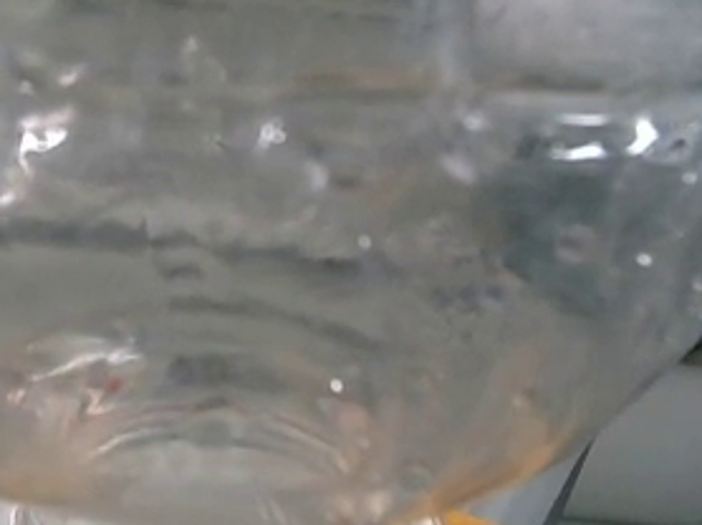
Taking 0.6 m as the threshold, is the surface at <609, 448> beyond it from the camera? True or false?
True.
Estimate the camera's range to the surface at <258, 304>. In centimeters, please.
6.3 cm.
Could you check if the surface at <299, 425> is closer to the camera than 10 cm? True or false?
True.
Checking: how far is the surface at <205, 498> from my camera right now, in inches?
2.5 in.
